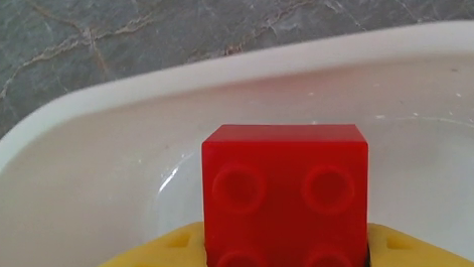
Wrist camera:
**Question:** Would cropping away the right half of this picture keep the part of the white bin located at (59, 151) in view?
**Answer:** yes

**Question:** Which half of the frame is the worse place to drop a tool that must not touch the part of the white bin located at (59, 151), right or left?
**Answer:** left

